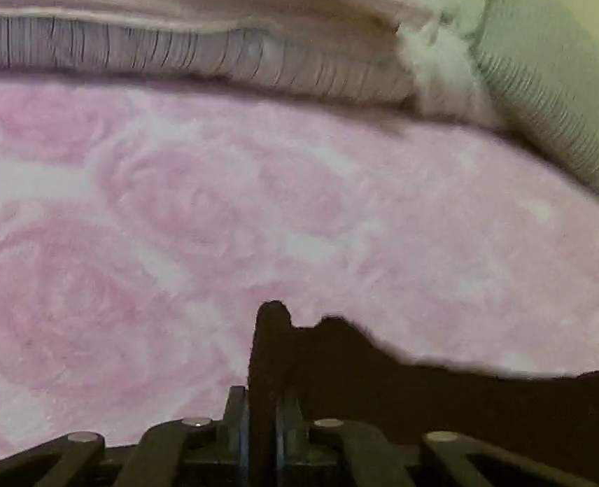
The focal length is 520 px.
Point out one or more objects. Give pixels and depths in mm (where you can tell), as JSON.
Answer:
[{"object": "pink rose-patterned bedspread", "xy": [71, 248], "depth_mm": 257}, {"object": "black garment", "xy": [525, 414]}]

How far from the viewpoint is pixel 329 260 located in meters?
0.35

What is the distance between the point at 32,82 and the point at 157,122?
110mm

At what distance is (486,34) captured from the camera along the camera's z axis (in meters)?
0.81

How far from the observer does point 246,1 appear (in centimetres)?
45.8

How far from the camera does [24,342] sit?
20.0 cm

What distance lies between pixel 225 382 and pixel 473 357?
0.18 m

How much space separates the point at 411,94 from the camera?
65.7 centimetres

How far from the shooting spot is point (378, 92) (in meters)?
0.62

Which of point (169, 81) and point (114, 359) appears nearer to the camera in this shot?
point (114, 359)

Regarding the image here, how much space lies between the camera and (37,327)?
209 mm

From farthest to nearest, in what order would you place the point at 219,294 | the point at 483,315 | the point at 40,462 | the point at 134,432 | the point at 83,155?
the point at 483,315 → the point at 83,155 → the point at 219,294 → the point at 134,432 → the point at 40,462

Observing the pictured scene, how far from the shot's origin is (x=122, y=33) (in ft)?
1.32

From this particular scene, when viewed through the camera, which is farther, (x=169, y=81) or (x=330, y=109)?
(x=330, y=109)

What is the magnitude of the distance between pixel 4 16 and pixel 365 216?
328 mm

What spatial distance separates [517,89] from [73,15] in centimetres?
68.3

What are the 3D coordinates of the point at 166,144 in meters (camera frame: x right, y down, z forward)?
(-0.097, -0.074, 0.380)

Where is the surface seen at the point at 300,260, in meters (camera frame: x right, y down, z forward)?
(0.001, 0.011, 0.336)
